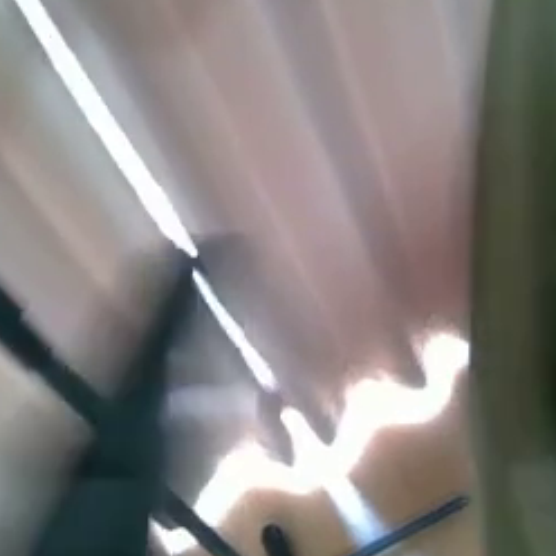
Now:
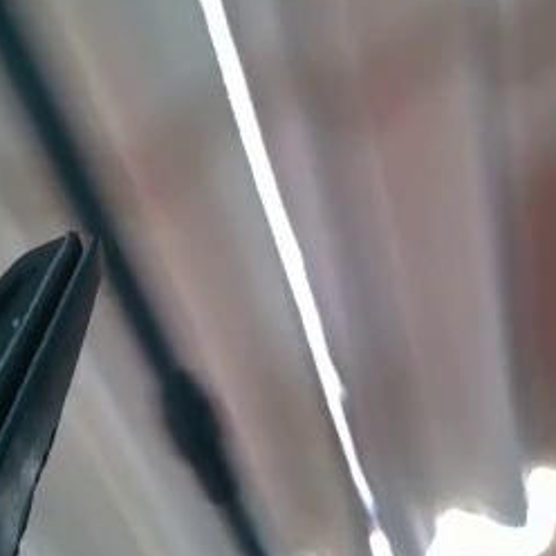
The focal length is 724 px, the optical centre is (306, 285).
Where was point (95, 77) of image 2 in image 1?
out of view
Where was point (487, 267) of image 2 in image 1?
[325, 151]
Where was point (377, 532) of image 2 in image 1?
[289, 409]
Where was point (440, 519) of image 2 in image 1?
[350, 390]
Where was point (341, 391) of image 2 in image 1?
[211, 281]
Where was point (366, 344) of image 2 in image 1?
[229, 237]
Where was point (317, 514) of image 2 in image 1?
[228, 401]
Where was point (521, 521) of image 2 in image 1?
[422, 383]
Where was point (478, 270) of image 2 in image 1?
[318, 155]
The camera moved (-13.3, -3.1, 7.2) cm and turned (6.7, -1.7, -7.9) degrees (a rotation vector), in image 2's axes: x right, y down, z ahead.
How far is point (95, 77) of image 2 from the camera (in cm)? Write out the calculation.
Match in image 1: out of view, so can't triangulate
Estimated depth ≈ 60.4 cm
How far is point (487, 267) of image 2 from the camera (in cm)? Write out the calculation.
Match in image 1: (325, 151)
Lens distortion: small
Without the rotation = (325, 151) rotated by (-6.7, 1.7, 7.9) degrees = (358, 242)
Parallax in x = 358 − 487 = -129 px
Pixels from centre = 358 − 306 = 52 px
Depth = (focal length × move right − pixels from centre × move ahead) / parallax = (724 × (-13.3) − 52 × 7.2) / (-129) = (-9629.2 − 374.4) / (-129) = -10003.6 / (-129) = 77.5 cm
